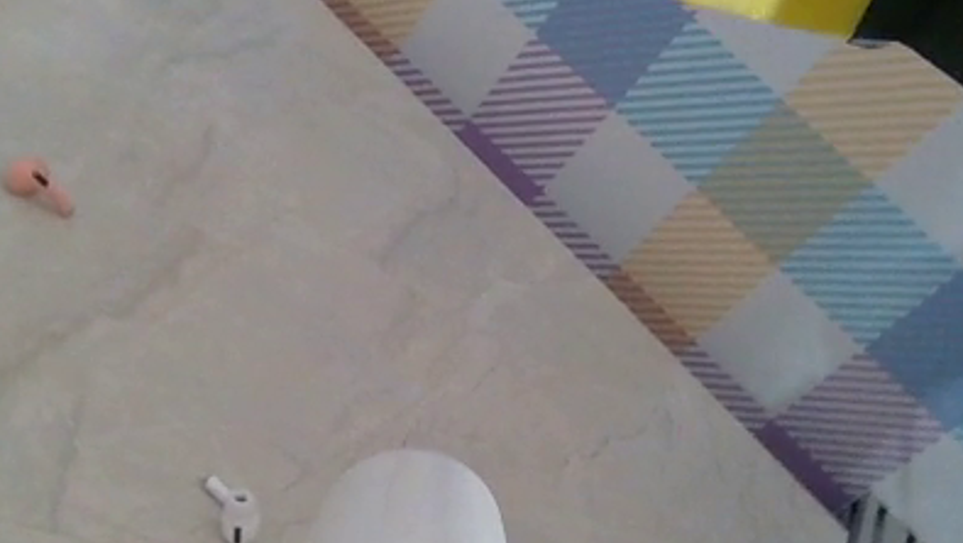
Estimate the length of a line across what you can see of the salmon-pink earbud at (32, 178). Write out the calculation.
Real size: about 2.9 cm
Edge pixels: (8, 168), (70, 196)
Size in the image = sqrt((70 - 8)^2 + (196 - 168)^2) = 68 px
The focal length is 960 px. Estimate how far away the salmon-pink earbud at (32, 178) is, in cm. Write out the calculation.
Depth = focal length * real size / size in the image = 960 * 2.9 / 68 = 40.9 cm
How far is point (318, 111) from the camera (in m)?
0.64
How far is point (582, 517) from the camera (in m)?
0.51
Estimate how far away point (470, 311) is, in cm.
58.5
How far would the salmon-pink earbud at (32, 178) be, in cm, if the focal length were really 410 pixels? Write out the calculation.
Depth = focal length * real size / size in the image = 410 * 2.9 / 68 = 17.5 cm
